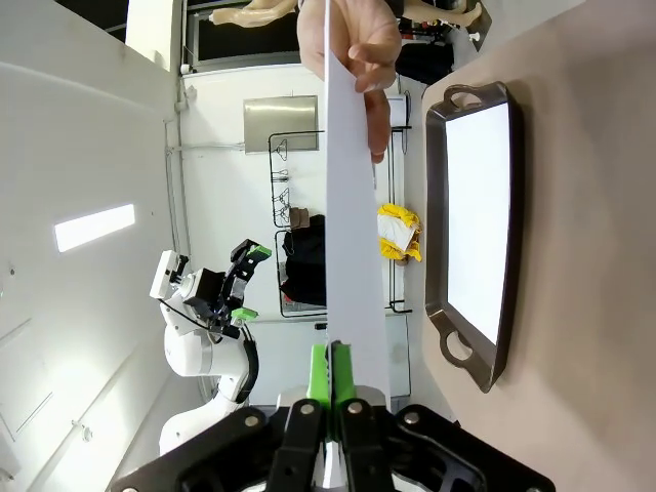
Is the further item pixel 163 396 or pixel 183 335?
pixel 163 396

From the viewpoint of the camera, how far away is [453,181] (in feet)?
1.865

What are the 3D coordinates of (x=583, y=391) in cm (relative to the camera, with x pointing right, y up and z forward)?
(23.8, -12.5, 27.3)

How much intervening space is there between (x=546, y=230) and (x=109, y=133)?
308.0cm

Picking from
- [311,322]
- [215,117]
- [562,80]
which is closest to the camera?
[562,80]

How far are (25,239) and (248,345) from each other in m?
1.795

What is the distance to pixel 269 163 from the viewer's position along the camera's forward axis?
4184 millimetres

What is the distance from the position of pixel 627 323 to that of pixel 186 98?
184.32 inches

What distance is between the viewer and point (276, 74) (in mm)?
3944

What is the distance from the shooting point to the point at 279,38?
151.83 inches

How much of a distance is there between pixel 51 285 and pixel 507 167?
7.815 ft

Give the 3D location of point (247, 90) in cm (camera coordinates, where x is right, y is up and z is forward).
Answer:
(-97.8, 196.8, 398.7)

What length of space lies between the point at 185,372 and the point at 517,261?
1.910 feet

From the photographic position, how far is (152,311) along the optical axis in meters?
3.275

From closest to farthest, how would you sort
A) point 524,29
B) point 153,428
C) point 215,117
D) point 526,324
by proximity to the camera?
point 526,324 < point 524,29 < point 153,428 < point 215,117

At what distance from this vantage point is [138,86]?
2.893m

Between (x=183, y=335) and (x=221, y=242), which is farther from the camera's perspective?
(x=221, y=242)

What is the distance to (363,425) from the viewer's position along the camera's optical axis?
0.309 ft

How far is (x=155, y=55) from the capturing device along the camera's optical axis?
351.0 centimetres

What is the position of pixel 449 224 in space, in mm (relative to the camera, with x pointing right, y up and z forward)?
(201, 55, 601)

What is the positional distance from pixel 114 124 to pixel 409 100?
297.0cm

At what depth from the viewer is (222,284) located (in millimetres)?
565

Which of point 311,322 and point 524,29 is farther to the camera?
point 311,322
